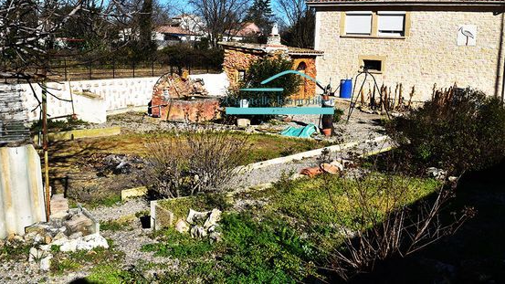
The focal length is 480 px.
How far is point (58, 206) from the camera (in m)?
6.850
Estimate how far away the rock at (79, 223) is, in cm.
618.4
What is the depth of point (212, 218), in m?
6.600
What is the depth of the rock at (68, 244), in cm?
575.4
